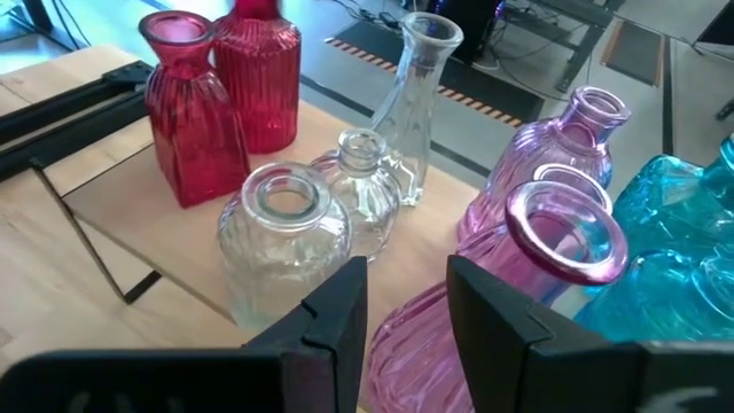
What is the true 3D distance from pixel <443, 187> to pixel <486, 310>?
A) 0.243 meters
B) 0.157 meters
A) 0.243 meters
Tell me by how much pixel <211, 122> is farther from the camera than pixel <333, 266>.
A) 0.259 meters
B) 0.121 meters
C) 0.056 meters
C) 0.056 meters
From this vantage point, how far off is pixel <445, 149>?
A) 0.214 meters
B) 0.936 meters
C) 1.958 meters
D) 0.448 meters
C) 1.958 meters
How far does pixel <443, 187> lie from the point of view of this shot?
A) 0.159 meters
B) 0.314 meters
B) 0.314 meters
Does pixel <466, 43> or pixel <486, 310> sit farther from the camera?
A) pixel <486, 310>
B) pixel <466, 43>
B) pixel <466, 43>
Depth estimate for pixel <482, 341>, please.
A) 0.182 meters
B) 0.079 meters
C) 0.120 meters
B) 0.079 meters
